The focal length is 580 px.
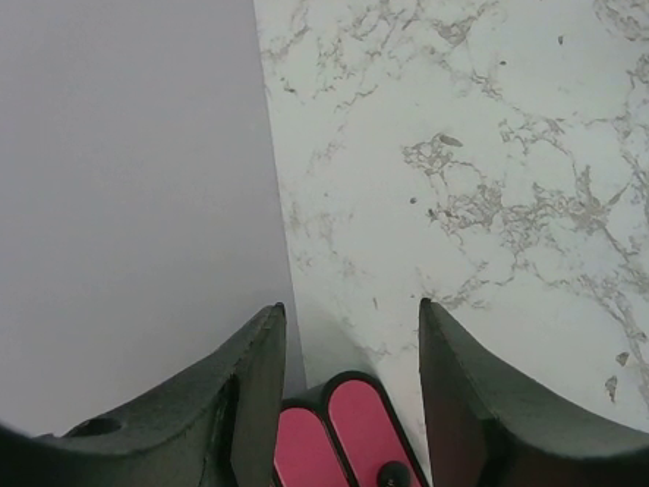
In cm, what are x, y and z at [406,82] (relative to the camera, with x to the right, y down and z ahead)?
(5.2, -10.2, 36.2)

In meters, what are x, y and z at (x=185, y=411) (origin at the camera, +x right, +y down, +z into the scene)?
(-0.019, 0.023, 0.081)

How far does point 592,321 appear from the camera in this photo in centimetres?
28.5

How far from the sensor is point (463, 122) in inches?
12.86

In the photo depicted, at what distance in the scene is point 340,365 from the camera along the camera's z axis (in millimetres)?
596

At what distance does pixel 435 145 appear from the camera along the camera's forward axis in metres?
0.355

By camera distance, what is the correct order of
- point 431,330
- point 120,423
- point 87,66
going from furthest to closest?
point 87,66 > point 431,330 > point 120,423

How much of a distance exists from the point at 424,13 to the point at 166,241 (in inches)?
13.29

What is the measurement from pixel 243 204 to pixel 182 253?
0.077m

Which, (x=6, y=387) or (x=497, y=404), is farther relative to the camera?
(x=6, y=387)

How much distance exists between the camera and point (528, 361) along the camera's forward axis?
0.338 meters

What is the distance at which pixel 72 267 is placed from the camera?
52.2cm

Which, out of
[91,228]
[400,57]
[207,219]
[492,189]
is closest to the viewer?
[492,189]

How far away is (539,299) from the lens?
1.029ft

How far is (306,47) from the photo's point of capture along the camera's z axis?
18.20 inches

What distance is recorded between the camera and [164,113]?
1.703 ft

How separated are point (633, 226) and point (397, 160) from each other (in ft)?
0.588

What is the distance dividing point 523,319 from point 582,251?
0.067 metres

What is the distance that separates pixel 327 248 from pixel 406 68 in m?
0.221

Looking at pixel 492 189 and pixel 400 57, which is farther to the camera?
pixel 400 57

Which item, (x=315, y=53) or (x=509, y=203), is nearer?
(x=509, y=203)

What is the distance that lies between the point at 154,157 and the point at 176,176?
0.027 metres

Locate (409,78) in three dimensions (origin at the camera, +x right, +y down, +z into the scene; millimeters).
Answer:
(54, -104, 358)
